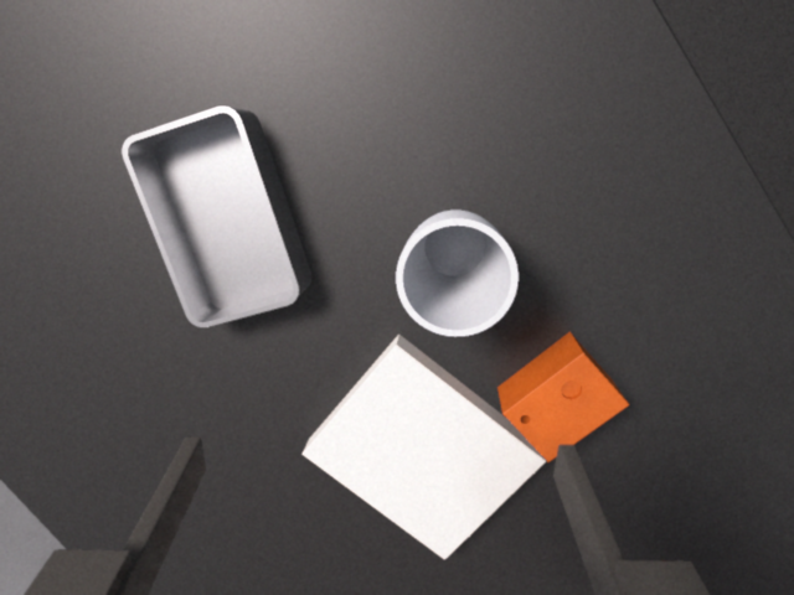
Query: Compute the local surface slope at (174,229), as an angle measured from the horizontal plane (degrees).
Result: 90
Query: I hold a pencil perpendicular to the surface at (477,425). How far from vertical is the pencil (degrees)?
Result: 0
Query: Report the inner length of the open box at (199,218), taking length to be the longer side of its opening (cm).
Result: 11.6
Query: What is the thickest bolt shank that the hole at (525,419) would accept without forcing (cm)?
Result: 0.6
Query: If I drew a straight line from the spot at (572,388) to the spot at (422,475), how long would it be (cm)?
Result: 11.9
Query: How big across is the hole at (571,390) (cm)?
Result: 1.2
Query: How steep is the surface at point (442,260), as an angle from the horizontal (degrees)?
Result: 0
